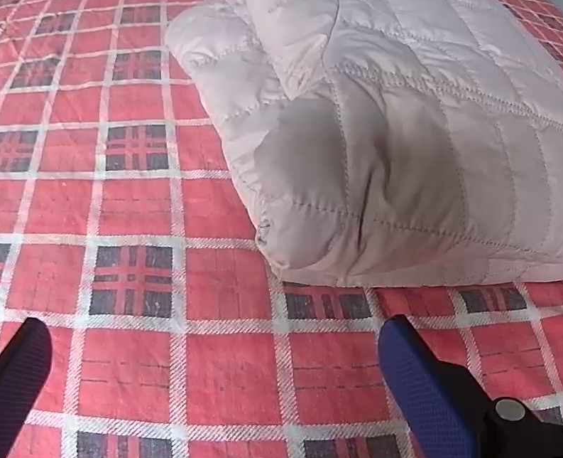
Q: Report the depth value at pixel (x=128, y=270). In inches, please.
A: 8.4 inches
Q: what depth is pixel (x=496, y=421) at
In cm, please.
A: 7.2 centimetres
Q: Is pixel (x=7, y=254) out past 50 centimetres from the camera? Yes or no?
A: No
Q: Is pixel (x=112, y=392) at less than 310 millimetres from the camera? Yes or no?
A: Yes
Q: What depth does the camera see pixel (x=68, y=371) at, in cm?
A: 17.6 centimetres
